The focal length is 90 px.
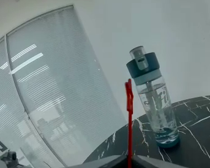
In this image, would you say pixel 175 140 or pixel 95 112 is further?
pixel 95 112

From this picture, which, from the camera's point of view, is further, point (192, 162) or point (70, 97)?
point (70, 97)

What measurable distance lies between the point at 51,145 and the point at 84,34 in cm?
152.3

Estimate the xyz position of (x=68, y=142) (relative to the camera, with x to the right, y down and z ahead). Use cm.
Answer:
(-52.3, 71.9, 106.7)

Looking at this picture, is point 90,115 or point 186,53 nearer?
point 186,53

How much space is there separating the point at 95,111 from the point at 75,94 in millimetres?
328

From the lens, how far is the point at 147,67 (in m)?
0.17

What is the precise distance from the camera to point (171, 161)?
0.13 meters

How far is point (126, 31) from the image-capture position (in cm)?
77.3

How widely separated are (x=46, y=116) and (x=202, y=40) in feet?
5.13

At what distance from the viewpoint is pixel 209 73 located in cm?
31.2

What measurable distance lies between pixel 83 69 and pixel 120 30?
0.66 metres

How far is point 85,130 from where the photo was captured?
3.720ft

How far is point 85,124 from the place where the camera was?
3.760ft

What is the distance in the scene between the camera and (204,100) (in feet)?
0.87

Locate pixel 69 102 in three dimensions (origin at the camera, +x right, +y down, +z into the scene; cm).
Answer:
(-44.5, 21.4, 115.5)

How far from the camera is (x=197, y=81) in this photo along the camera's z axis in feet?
1.26

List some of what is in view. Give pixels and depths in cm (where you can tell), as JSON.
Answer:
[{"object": "red star stick", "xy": [130, 156]}, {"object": "teal cap", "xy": [147, 67], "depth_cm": 17.2}]
